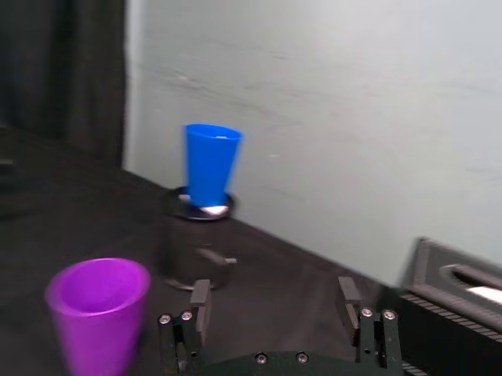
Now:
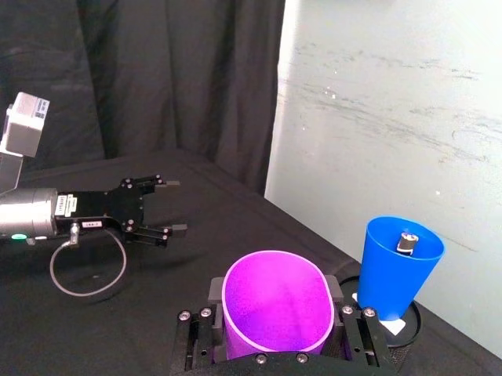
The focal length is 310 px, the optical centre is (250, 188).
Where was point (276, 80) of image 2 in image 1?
[126, 62]
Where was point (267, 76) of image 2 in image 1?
[116, 56]
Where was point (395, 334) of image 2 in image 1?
[215, 214]
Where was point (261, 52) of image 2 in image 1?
[108, 31]
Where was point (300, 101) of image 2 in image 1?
[152, 84]
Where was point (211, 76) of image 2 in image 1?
[50, 49]
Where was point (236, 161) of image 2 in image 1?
[89, 145]
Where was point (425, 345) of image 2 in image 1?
[254, 249]
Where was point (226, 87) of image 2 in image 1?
[70, 63]
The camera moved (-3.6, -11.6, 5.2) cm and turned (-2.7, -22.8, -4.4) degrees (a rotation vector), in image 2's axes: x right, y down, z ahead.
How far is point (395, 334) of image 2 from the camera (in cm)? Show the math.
Match in image 1: (215, 214)
Lens distortion: small
With the camera's turn undone = (215, 214) rotated by (2.7, 22.8, 4.4) degrees = (339, 202)
Parallax in y = 202 - 334 = -132 px
Pixels from centre = 202 - 188 = 14 px
Depth = (focal length × move down - pixels from centre × move ahead) / parallax = (310 × (-11.6) - 14 × 5.2) / (-132) = (-3596 - 72.8) / (-132) = -3668.8 / (-132) = 27.8 cm
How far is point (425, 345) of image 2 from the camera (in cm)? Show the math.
Match in image 1: (254, 249)
Lens distortion: small
With the camera's turn undone = (254, 249) rotated by (2.7, 22.8, 4.4) degrees = (380, 244)
Parallax in y = 244 - 345 = -101 px
Pixels from centre = 244 - 188 = 56 px
Depth = (focal length × move down - pixels from centre × move ahead) / parallax = (310 × (-11.6) - 56 × 5.2) / (-101) = (-3596 - 291.2) / (-101) = -3887.2 / (-101) = 38.5 cm
